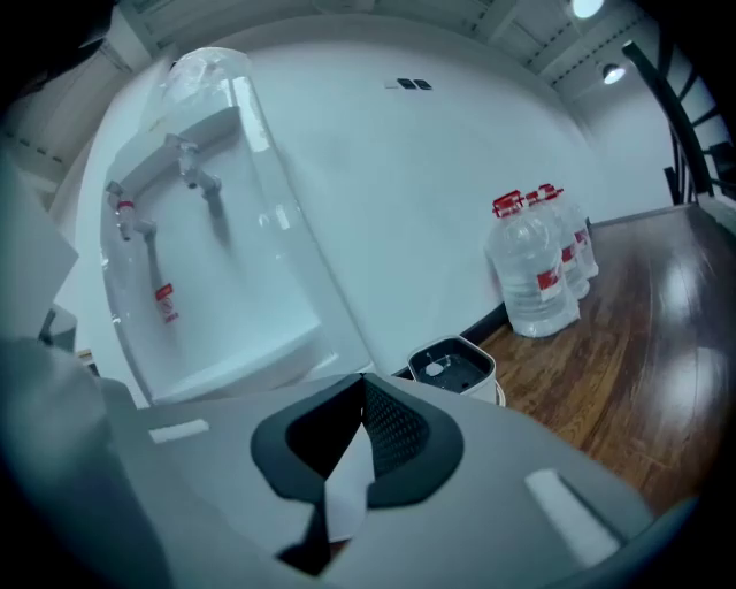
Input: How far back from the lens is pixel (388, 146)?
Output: 55.0 centimetres.
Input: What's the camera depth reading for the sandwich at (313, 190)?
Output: I don't see a sandwich.
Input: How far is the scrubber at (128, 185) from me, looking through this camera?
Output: I don't see any scrubber in this image.
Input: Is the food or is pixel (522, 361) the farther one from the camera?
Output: I can't find the food in this picture.
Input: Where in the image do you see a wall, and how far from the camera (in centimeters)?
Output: (460, 174), 63.3 centimetres
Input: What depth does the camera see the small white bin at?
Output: 28.4 centimetres.
